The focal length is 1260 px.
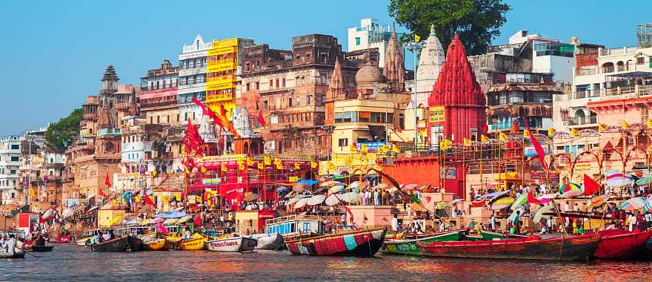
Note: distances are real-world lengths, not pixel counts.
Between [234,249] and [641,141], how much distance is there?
68.8 ft

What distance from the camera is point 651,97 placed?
212ft

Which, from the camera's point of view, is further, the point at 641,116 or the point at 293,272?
the point at 641,116

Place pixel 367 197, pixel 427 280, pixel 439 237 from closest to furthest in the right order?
pixel 427 280, pixel 439 237, pixel 367 197

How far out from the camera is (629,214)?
53531 mm

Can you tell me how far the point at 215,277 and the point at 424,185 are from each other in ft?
78.8

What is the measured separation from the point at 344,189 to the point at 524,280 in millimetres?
28020

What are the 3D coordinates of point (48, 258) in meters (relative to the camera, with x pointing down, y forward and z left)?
(6.02, 64.81, 14.22)

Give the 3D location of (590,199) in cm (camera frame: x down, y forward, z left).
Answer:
(262, 5619, -1174)

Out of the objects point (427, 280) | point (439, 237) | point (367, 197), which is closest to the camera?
point (427, 280)

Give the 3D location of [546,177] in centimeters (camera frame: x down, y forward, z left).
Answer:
(186, 6419, -1119)

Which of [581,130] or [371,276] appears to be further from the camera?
[581,130]

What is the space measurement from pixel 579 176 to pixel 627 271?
63.7 ft

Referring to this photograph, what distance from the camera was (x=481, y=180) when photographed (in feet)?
224

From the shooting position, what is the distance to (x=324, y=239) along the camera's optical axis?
184ft

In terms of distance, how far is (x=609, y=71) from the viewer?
7219 cm

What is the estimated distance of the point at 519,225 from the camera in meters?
56.5

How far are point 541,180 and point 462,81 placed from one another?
9.81m

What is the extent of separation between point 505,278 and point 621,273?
13.4ft

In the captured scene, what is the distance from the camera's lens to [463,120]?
245 feet

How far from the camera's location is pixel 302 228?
62.8m

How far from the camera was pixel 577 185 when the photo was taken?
189 feet
